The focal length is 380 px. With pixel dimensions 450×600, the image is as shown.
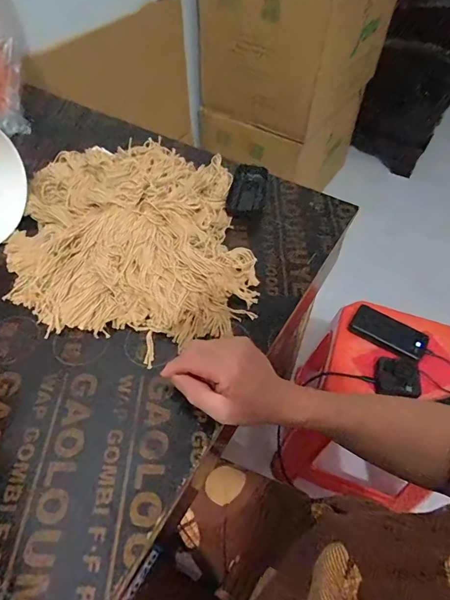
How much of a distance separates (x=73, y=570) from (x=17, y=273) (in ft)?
1.130

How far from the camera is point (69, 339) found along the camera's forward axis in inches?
17.31

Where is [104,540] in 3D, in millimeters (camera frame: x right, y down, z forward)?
(-101, 202, 322)

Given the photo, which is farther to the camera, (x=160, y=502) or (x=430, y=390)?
(x=430, y=390)

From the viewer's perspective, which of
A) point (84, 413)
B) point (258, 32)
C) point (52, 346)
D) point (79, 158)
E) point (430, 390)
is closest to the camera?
point (84, 413)

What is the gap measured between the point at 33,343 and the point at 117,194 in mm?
221

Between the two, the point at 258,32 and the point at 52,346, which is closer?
the point at 52,346

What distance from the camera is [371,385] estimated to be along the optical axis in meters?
0.778

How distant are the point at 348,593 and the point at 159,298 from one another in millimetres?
313

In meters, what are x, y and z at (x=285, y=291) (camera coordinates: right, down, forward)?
(0.078, -0.011, 0.486)

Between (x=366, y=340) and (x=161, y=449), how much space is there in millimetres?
610

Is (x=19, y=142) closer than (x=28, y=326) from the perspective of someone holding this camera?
No

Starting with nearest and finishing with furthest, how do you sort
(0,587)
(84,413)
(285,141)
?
(0,587) → (84,413) → (285,141)

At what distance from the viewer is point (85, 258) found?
470 millimetres

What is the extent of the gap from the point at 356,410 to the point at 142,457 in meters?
0.227

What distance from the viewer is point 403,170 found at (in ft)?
6.853

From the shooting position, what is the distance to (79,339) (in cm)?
43.9

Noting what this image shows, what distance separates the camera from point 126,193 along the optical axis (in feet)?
1.656

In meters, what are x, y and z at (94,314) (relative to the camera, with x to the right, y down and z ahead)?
(-0.156, 0.017, 0.451)

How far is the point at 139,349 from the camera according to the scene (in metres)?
0.433

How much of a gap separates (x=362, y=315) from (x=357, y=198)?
57.04 inches

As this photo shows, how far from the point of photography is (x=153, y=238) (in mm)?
475

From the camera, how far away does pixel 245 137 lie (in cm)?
145.4
